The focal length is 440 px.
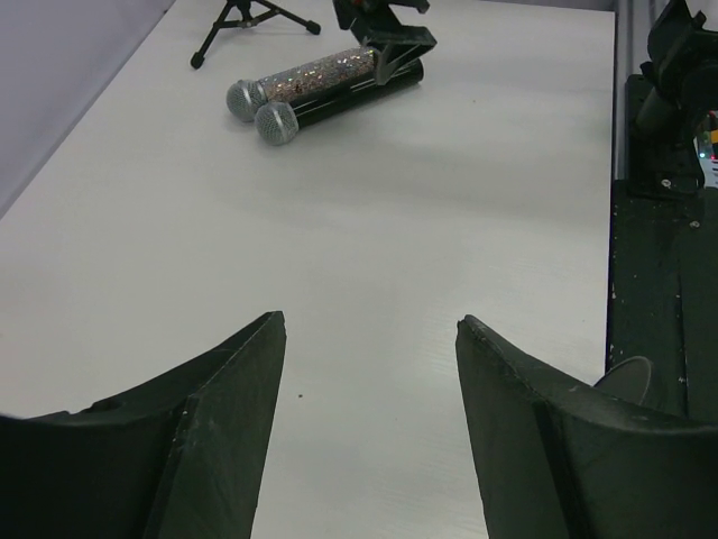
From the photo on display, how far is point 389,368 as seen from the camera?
0.410 m

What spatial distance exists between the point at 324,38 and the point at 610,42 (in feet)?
1.348

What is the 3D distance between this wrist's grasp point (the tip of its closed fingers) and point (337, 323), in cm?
29.0

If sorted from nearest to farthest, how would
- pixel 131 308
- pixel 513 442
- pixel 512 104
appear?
pixel 513 442 → pixel 131 308 → pixel 512 104

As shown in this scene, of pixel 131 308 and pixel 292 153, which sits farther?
pixel 292 153

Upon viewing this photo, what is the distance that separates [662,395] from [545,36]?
51.1cm

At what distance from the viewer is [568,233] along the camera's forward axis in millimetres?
466

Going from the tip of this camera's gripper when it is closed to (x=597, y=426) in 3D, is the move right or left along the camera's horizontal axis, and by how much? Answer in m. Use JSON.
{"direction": "right", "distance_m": 0.030}

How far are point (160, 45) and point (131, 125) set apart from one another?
17.6 cm

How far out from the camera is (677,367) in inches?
15.19

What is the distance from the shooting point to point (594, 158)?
512 mm

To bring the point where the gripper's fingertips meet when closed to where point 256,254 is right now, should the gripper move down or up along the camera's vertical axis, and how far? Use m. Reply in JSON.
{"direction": "up", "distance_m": 0.037}

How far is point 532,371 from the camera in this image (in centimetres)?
9.4

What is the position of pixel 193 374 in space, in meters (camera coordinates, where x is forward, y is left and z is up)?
(0.092, 0.036, -0.022)

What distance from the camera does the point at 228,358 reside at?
0.101 m

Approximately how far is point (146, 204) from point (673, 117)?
0.604m

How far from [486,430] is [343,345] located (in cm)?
32.1

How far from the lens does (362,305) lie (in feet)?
1.451

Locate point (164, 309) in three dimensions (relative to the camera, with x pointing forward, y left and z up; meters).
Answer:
(0.457, 0.210, -0.041)

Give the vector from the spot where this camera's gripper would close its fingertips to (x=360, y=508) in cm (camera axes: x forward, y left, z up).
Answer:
(20.7, 0.4, -17.5)

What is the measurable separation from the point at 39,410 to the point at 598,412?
1.649ft

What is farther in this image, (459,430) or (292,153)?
(292,153)

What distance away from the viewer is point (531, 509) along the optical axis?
0.079m

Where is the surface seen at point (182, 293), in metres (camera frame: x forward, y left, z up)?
(0.465, 0.194, -0.025)

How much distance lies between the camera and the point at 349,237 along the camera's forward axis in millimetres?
483

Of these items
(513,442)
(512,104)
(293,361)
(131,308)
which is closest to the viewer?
(513,442)

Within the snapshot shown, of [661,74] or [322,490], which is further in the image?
[661,74]
